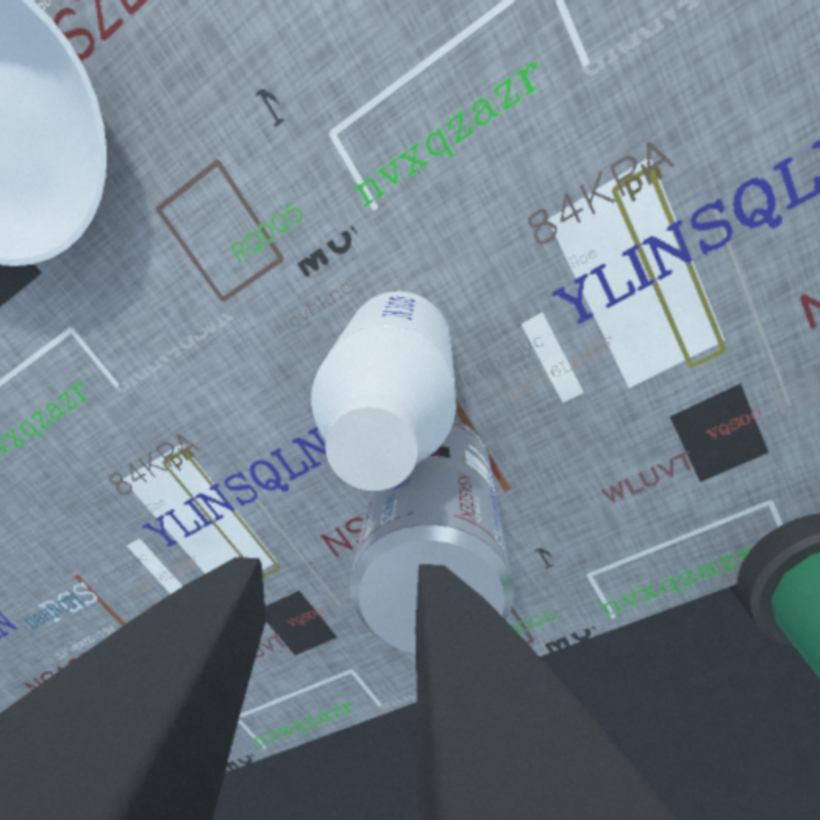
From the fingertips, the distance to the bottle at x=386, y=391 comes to 9.0 centimeters.
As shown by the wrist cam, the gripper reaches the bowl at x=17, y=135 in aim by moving up.
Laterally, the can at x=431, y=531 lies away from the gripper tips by 2.5 centimeters to the right.
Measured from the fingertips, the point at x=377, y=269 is 21.2 centimeters away.
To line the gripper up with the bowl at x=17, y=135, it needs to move 17.9 centimeters to the left.
